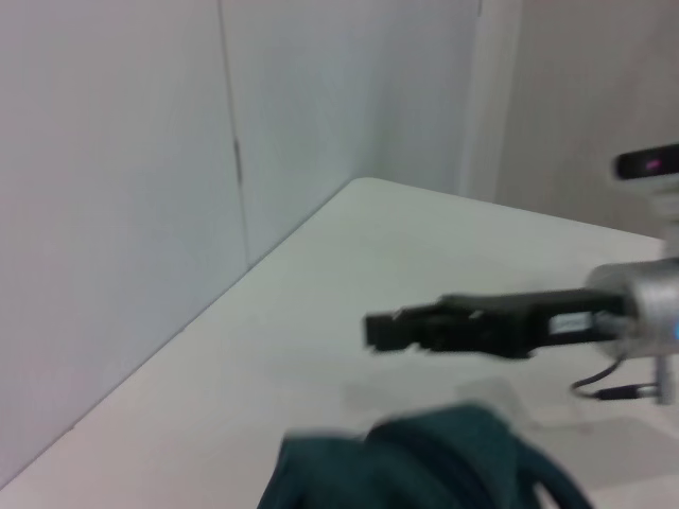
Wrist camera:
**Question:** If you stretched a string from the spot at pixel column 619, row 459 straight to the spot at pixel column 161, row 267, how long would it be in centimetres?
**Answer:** Around 37.6 centimeters

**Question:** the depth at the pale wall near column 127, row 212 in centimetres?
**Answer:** Around 47.6 centimeters

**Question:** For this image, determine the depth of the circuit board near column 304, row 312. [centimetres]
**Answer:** Circuit board not visible

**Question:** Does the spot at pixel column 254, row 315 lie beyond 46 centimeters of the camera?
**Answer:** Yes

